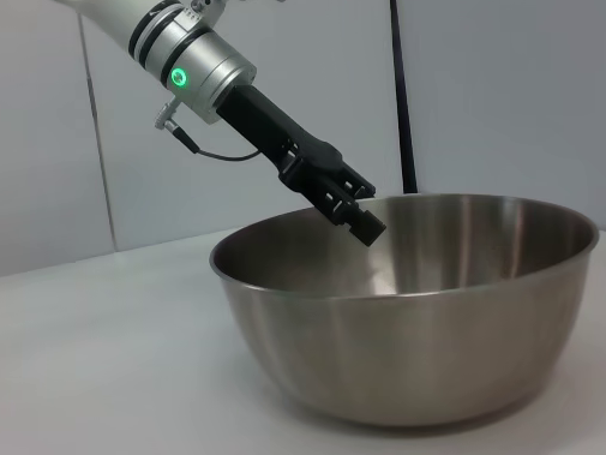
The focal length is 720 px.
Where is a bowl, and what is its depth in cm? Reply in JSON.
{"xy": [436, 325], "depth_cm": 37.1}
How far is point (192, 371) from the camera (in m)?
0.53
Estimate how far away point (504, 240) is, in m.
0.51
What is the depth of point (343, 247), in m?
0.57
